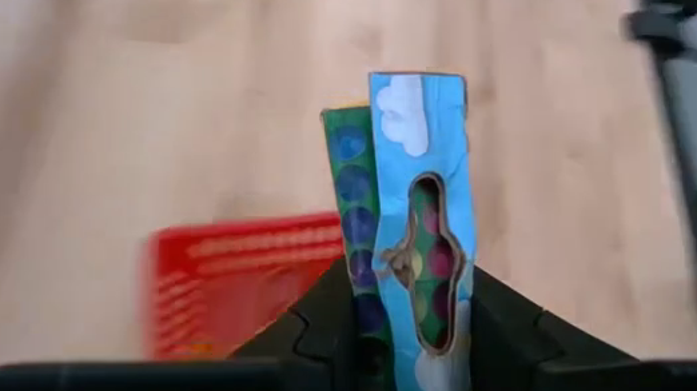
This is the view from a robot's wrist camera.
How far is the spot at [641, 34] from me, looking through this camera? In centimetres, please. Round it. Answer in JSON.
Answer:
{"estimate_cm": 37}
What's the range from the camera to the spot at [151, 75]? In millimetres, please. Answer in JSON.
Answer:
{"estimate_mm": 292}
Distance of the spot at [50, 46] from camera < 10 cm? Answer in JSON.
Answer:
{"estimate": false}
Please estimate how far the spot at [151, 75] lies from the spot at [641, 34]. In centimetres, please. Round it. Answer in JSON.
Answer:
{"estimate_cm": 41}
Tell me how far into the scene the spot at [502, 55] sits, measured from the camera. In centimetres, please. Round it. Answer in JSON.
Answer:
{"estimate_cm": 35}
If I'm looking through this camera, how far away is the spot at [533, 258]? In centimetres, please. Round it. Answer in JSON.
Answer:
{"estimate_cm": 29}
